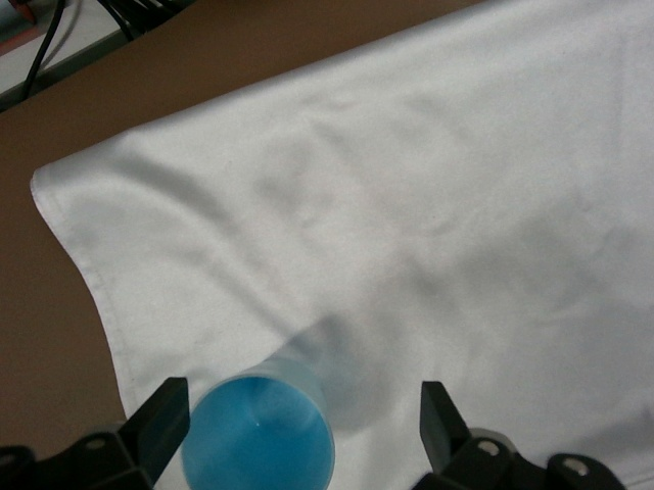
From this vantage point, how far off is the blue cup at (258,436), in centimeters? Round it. 26 cm
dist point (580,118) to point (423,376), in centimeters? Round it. 21 cm
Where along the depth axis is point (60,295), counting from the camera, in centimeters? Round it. 29 cm
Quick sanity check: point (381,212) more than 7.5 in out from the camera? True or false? True
